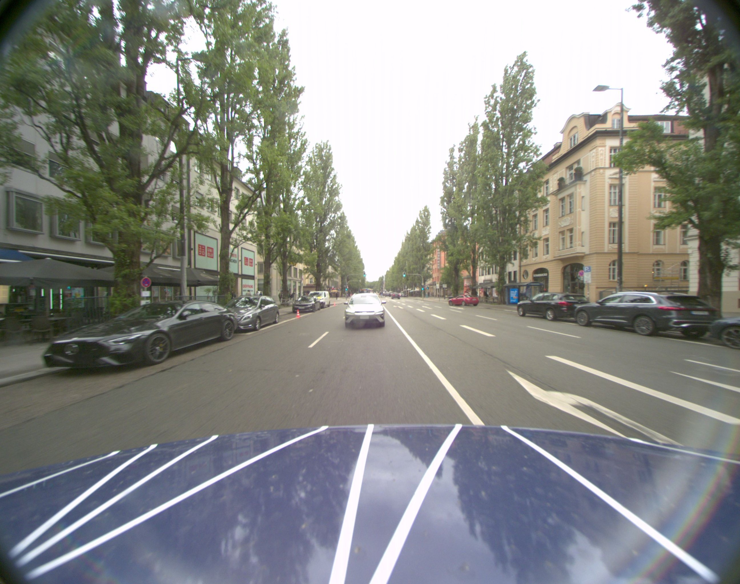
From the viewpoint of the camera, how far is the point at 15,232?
12.4 metres

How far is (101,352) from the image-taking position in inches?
203

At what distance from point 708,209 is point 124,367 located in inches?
829

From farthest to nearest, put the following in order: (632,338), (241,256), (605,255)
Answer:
1. (241,256)
2. (605,255)
3. (632,338)

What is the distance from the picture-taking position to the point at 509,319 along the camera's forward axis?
51.2 feet

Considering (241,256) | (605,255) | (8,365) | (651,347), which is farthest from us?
(241,256)

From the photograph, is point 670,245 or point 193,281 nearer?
point 193,281

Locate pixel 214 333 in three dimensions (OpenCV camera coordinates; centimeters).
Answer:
(-494, 120, 816)

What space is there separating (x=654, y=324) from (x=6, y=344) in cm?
2118

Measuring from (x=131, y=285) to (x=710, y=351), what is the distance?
20.0m

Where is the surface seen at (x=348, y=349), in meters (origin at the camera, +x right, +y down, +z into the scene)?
(-0.67, 1.60, 7.66)

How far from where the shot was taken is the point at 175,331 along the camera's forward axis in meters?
6.65

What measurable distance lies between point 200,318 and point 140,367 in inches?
92.4

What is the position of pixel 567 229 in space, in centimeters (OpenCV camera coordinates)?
(2280, -762, 3028)

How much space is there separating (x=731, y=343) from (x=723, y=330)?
1.19 feet

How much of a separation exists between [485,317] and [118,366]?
16.9 m

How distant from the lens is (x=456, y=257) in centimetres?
3967

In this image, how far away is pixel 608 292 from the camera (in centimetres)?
2700

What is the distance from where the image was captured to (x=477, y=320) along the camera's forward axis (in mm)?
14891

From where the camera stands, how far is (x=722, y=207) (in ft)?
35.3

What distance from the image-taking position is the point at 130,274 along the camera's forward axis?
424 inches

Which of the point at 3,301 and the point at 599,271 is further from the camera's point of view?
the point at 599,271

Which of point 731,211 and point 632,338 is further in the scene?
point 731,211
